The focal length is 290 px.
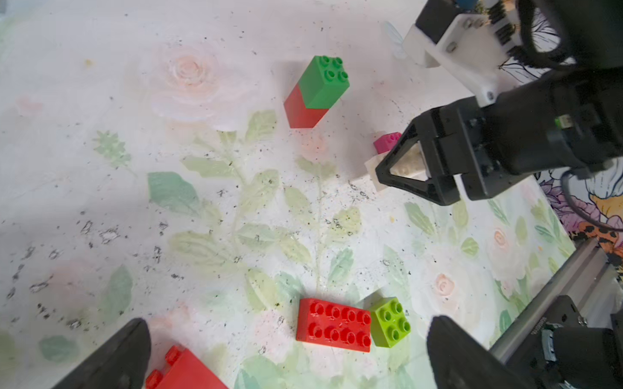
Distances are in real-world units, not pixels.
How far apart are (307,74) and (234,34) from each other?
0.121m

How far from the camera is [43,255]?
0.615 ft

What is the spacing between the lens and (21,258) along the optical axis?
181 millimetres

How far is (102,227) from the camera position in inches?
8.21

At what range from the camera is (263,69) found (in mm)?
336

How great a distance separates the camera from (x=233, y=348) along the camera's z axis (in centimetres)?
22.8

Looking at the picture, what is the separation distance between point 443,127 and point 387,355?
0.681 feet

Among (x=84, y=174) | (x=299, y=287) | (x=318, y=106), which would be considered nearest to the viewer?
(x=84, y=174)

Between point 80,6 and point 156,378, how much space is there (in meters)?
0.313

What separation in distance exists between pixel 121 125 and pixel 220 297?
0.535ft

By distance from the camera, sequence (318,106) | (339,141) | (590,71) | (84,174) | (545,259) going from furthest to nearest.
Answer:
(545,259)
(339,141)
(318,106)
(84,174)
(590,71)

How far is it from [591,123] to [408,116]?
0.946 feet

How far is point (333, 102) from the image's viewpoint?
30.0 centimetres

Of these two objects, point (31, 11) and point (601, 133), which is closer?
point (601, 133)

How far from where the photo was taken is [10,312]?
0.565 ft

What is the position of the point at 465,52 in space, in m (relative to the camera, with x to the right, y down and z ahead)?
(0.118, -0.104, 0.224)

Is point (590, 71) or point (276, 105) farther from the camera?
point (276, 105)

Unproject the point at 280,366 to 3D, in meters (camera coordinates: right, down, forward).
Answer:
(-0.026, 0.129, 0.241)

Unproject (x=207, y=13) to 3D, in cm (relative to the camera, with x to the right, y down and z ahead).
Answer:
(-12.4, -20.3, 32.2)

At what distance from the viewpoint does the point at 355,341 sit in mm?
255

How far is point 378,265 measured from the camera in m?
0.323

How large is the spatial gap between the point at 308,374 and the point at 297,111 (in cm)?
23.4

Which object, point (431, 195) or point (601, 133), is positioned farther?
point (431, 195)
